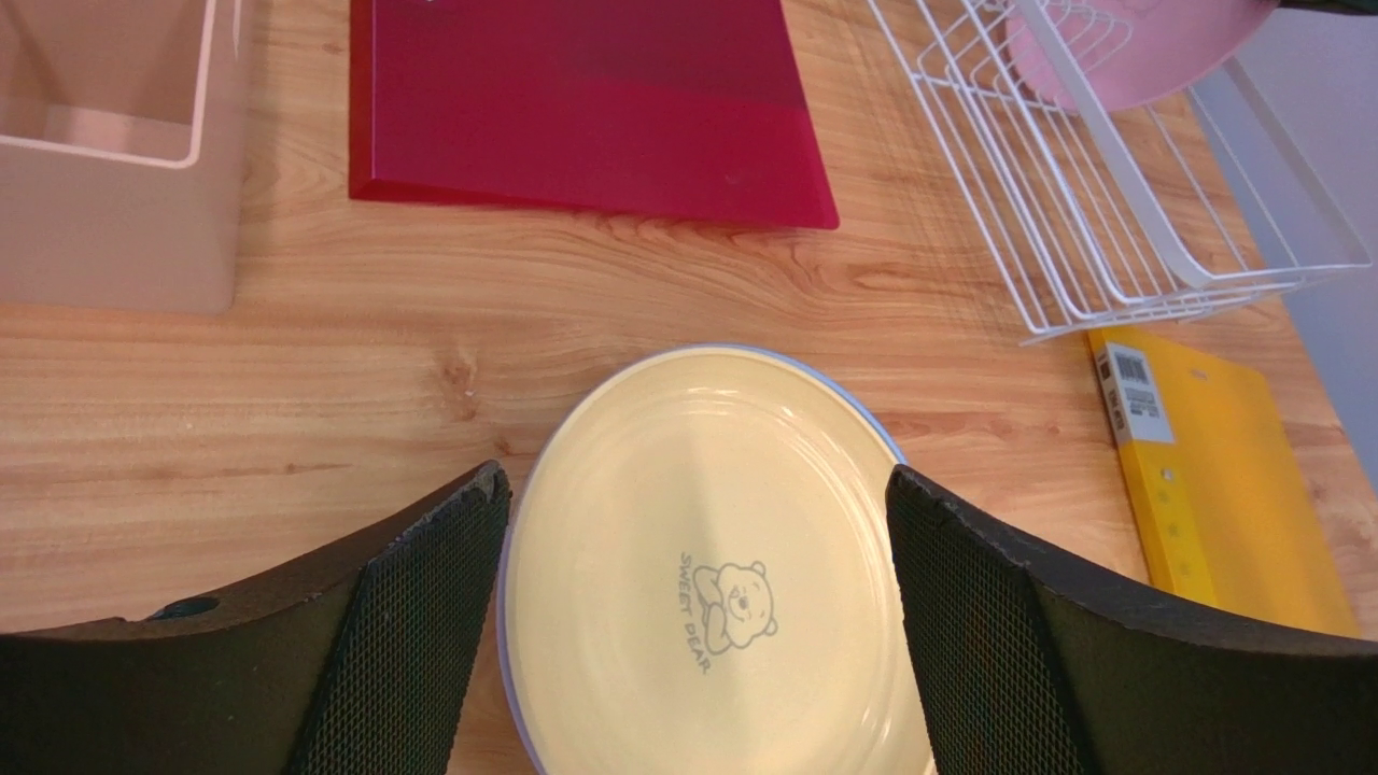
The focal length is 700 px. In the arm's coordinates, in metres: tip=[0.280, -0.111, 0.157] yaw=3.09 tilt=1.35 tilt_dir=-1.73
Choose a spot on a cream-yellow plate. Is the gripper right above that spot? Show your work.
Cream-yellow plate: at (705, 658)
Going straight down, the gripper lands at: (560, 577)
Offset right in the image ≈ 0.063 m
Offset up in the image ≈ -0.022 m
Image right, in the arm's axes = (cos(yaw), sin(yaw)) = (cos(3.09), sin(3.09)) = (-0.999, 0.052)
Image up, in the arm's axes = (-sin(yaw), cos(yaw)) = (-0.052, -0.999)
Move = offset right · image right + offset up · image up = 0.063 · (-0.999, 0.052) + (-0.022) · (-0.052, -0.999) = (-0.062, 0.025) m
Goal = tip + move = (0.280, -0.111) + (-0.062, 0.025) = (0.218, -0.086) m
Length of the move = √((-0.062)² + 0.025²) = 0.067 m
Lined up (within 0.02 m)? 0.067 ≥ 0.02, so no
